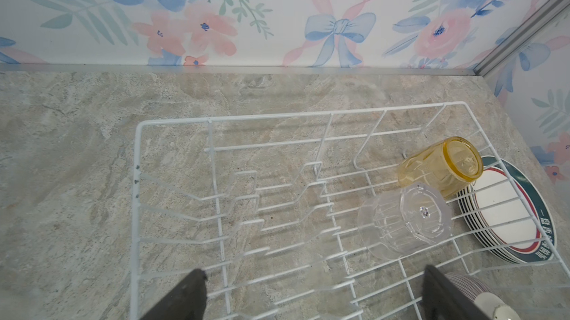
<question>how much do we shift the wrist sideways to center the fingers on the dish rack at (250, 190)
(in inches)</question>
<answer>left: 3.2 inches</answer>
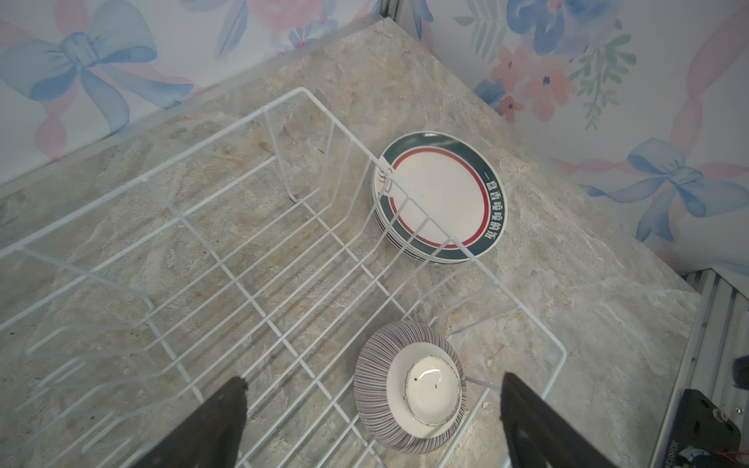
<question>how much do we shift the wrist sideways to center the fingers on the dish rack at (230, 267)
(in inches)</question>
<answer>left: 6.1 inches</answer>
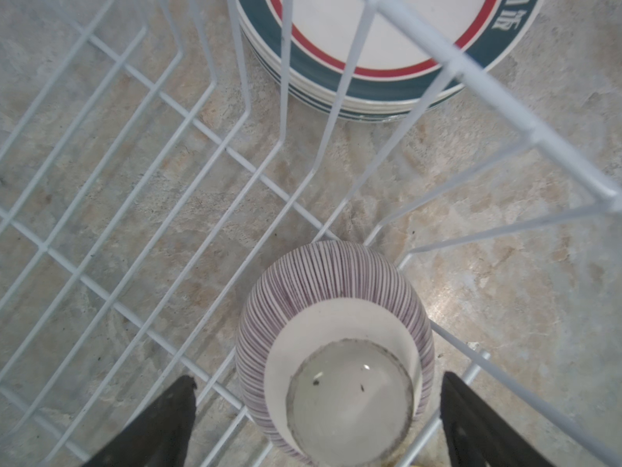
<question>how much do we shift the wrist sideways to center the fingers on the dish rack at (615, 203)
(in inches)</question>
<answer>right: 3.0 inches</answer>
